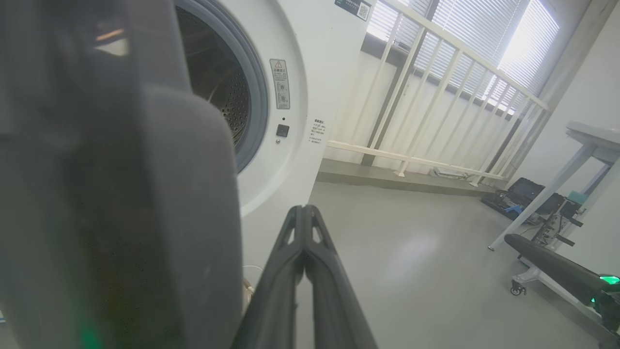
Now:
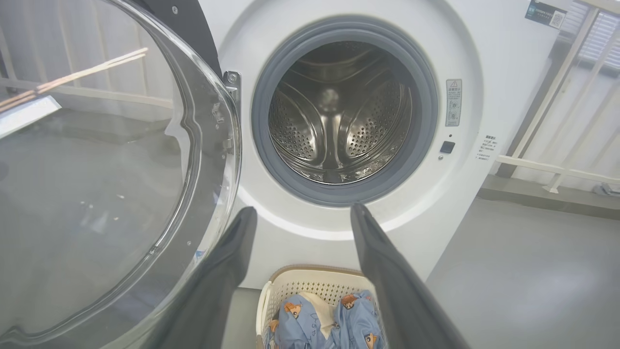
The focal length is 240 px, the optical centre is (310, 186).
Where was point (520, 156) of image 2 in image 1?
[376, 147]
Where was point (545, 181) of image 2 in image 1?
[395, 167]
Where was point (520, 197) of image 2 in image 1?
[378, 181]
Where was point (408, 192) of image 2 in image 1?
[251, 178]
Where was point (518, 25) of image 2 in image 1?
[329, 10]
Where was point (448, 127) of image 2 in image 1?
[280, 110]
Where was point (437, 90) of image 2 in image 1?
[263, 70]
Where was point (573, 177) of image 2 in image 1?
[414, 163]
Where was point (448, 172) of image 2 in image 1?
[288, 156]
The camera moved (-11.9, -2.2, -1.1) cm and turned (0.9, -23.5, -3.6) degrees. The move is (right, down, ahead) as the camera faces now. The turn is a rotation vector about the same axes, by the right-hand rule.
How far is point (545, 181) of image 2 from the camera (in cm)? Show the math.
Match in image 1: (395, 167)
Lens distortion: too large to triangulate
Depth ~ 146.2 cm
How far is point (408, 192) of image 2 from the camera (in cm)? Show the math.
Match in image 1: (251, 178)
Lens distortion: small
Without the rotation = (251, 178) rotated by (-0.9, 23.5, 3.6) degrees = (351, 181)
Shift in x = 351 - 408 = -57 px
Pixels from centre = 351 - 310 = 41 px
Depth = (focal length * move right - pixels from centre * move ahead) / shift = (240 * (-11.9) - 41 * (-1.1)) / (-57) = (-2856 - (-45.1)) / (-57) = -2810.9 / (-57) = 49.3 cm
